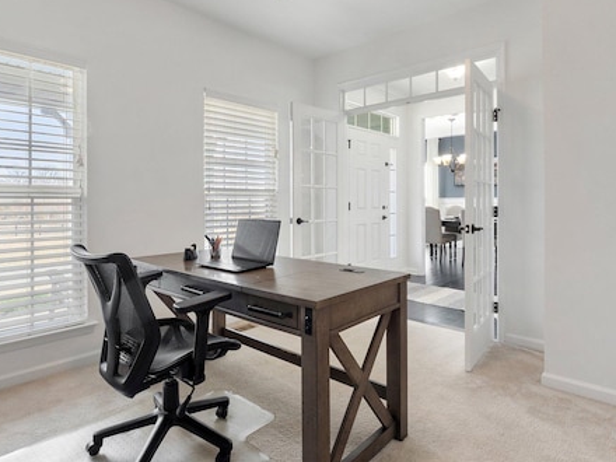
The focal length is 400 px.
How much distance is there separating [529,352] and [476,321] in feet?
1.78

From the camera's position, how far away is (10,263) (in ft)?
7.89

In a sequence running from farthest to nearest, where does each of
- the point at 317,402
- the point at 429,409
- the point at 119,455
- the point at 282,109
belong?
the point at 282,109, the point at 429,409, the point at 119,455, the point at 317,402

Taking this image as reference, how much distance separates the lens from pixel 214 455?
1816mm

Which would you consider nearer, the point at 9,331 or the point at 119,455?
the point at 119,455

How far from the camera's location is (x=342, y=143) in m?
4.43

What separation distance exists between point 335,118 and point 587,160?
245cm

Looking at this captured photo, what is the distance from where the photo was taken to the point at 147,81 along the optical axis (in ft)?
9.76

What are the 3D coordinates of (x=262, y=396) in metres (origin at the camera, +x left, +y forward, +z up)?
(0.26, 2.34, -0.94)

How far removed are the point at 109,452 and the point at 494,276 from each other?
2.85 metres

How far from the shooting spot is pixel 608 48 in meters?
2.25

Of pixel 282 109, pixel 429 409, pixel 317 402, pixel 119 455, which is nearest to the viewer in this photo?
pixel 317 402

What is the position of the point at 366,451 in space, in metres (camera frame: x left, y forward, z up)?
(-0.24, 1.75, -0.92)

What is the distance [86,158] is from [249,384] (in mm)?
1848

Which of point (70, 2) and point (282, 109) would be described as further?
point (282, 109)

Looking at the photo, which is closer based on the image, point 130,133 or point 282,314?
point 282,314

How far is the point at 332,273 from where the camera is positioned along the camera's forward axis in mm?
1966

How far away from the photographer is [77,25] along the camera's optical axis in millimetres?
2600

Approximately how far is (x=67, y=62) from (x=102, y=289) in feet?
5.88

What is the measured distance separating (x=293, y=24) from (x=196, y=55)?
3.04 feet

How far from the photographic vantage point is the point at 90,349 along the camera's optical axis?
278 cm

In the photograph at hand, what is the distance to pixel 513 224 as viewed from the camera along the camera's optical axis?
316 cm

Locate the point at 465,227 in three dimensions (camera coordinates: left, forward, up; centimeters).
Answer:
(-105, 275, 3)
